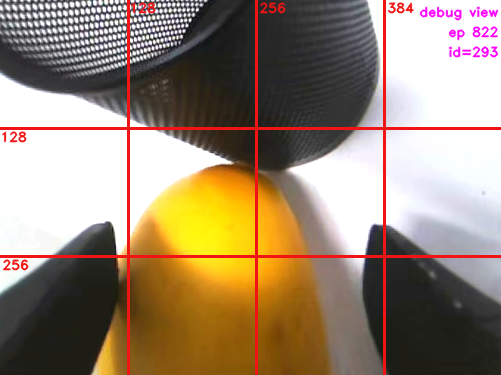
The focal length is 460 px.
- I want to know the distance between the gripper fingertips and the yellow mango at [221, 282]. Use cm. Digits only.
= 1.5
